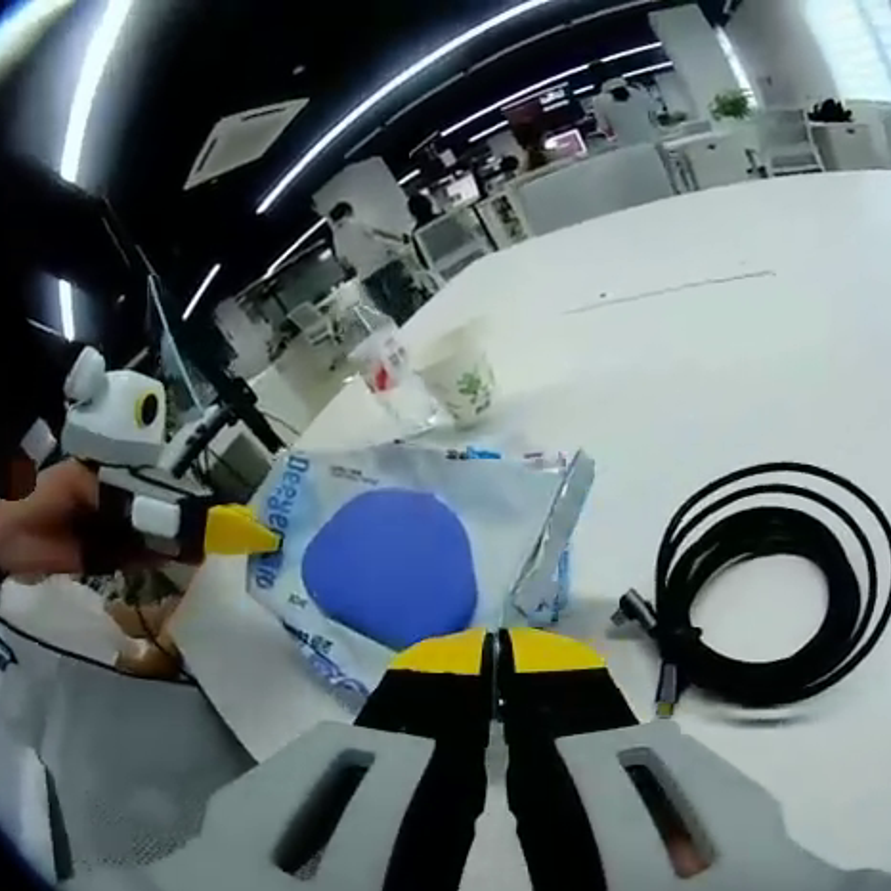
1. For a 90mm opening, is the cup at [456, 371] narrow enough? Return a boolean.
True
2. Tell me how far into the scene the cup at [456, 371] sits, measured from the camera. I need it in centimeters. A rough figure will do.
35
